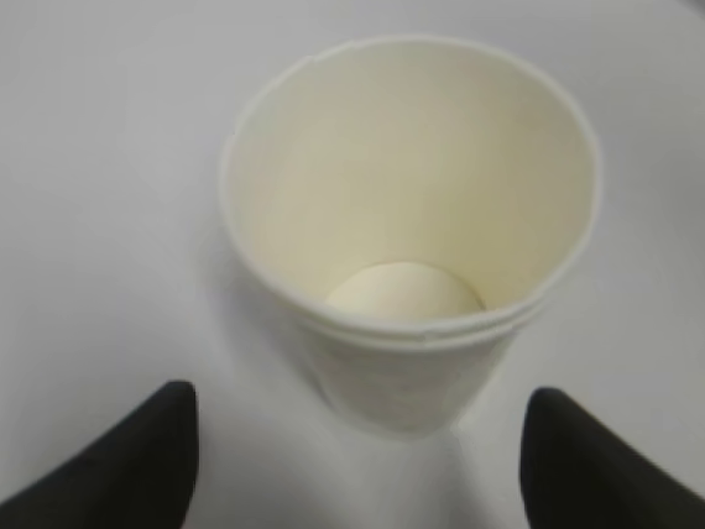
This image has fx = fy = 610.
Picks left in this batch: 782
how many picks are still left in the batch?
There are 782 picks left.
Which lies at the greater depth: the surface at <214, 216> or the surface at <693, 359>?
I think the surface at <214, 216>.
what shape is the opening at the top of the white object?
The opening is round.
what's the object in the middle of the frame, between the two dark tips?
It's an empty white cup.
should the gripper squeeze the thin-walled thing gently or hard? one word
Gently
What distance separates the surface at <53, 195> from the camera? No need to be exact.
Around 22 cm.
